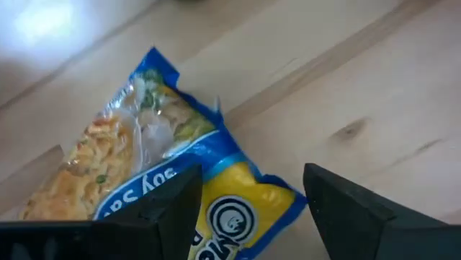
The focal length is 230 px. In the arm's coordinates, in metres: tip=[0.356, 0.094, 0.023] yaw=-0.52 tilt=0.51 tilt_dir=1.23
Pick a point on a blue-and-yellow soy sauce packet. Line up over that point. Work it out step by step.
Blue-and-yellow soy sauce packet: pixel (225, 182)
Where the gripper would land: (254, 172)
Gap right in the picture ≈ -0.013 m
Gap up in the picture ≈ -0.004 m
Picture right, in the arm's axes = (cos(yaw), sin(yaw)) = (cos(-0.52), sin(-0.52)) = (0.868, -0.497)
Picture up, in the arm's axes = (-sin(yaw), cos(yaw)) = (0.497, 0.868)
Move = gap right × picture right + gap up × picture up = -0.013 × (0.868, -0.497) + (-0.004) × (0.497, 0.868) = (-0.013, 0.003) m
Target = tip + move = (0.356, 0.094) + (-0.013, 0.003) = (0.343, 0.097) m
Distance to move = √((-0.013)² + 0.003²) = 0.013 m
Lined up before moving (within 0.02 m)? 0.013 < 0.02, so yes
